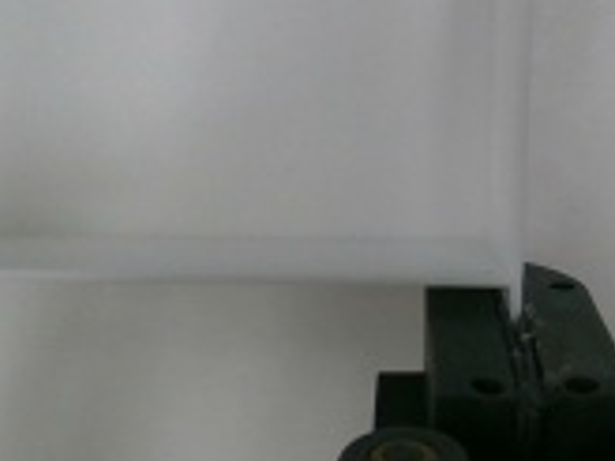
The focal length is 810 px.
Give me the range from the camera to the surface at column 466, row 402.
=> 80 mm
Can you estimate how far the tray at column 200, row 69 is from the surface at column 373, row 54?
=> 35 mm
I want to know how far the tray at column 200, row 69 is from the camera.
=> 173 mm
